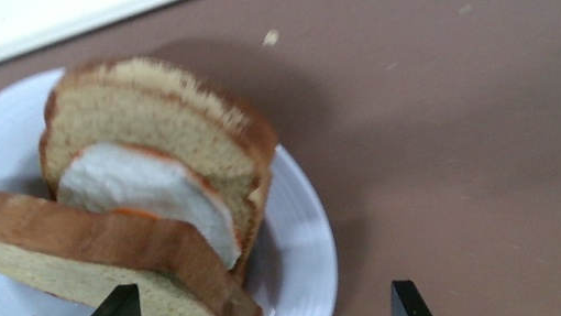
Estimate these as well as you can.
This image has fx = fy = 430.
- sideways and up-down TCP shift to the white fried egg @ (145, 182): left: 5.2 centimeters and up: 3.8 centimeters
- fingertip plane to the white fried egg @ (145, 182): 1.9 centimeters
